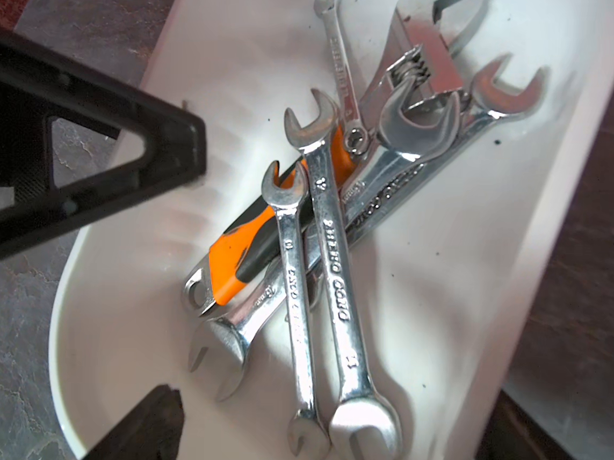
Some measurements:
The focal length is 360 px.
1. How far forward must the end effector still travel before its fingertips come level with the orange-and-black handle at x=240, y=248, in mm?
about 86 mm
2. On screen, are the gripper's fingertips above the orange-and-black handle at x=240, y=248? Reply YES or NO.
NO
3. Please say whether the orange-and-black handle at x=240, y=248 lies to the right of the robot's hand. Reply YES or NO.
NO
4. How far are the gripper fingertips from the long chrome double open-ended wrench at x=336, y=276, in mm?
about 63 mm
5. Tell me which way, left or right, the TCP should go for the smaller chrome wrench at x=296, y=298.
left
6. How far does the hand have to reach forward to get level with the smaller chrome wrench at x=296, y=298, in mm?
about 62 mm
